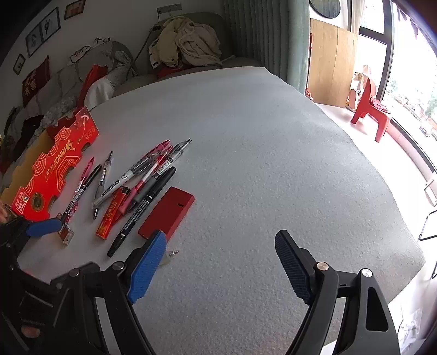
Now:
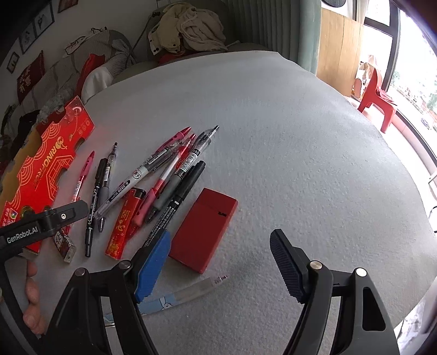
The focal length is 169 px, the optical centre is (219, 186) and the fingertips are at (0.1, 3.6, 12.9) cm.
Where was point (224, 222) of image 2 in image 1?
[180, 211]
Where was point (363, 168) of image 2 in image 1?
[321, 170]
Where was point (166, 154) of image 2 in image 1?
[148, 161]
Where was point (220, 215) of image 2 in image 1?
[179, 206]
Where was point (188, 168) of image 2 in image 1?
[162, 172]
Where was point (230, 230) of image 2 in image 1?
[187, 218]
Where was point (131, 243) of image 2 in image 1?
[116, 226]
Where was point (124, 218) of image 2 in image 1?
[112, 207]
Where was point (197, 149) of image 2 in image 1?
[171, 157]
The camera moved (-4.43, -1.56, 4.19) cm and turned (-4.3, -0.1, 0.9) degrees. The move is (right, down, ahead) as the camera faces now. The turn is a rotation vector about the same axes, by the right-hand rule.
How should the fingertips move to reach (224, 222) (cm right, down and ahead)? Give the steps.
In image 1: (180, 211)
Lens distortion: small
Corrected for the turn = (180, 211) rotated by (4.3, 0.1, -0.9) degrees = (181, 199)
Shift in x = 181 - 224 = -43 px
Pixels from centre = 181 - 219 = -38 px
Depth = (focal length · move right - pixels from centre · move ahead) / shift = (169 · (-4.43) - (-38) · 4.19) / (-43) = (-748.67 - (-159.22)) / (-43) = -589.45 / (-43) = 13.7 cm
Right of the camera = (x - centre x) · depth / focal length = (224 - 219) · 13.7 / 169 = 0.4 cm
Down from the camera = (y - centre y) · depth / focal length = (222 - 186) · 13.7 / 169 = 2.9 cm
Offset = (right, down, depth) - fingertips = (0.4, 2.9, 13.7) - (0.1, 3.6, 12.9) = (0.3, -0.7, 0.8) cm
Between the fingers? maybe
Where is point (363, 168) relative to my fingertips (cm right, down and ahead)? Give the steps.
In image 1: (321, 170)
Lens distortion: too large to triangulate
Estimated depth ≈ 15.8 cm
Right of the camera ≈ 18.5 cm
Down from the camera ≈ -2.4 cm
Offset = (right, down, depth) - fingertips = (18.5, -2.4, 15.8) - (0.1, 3.6, 12.9) = (18.4, -6.0, 2.9) cm
Between the fingers? no
